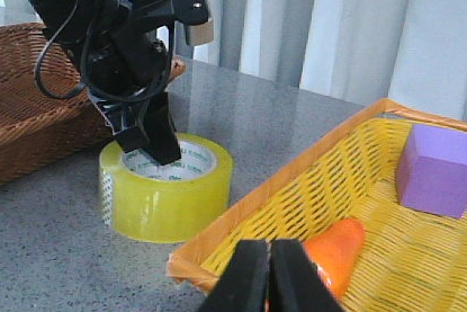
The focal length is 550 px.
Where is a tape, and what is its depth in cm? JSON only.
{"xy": [165, 188], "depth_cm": 43.0}
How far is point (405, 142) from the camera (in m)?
0.548
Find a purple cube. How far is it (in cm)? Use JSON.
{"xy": [437, 169], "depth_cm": 49.3}
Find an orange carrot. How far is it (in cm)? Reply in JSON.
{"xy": [331, 251], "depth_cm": 38.0}
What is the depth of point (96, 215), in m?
0.461
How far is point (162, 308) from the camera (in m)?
0.375
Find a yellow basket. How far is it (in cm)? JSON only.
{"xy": [250, 223], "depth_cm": 36.1}
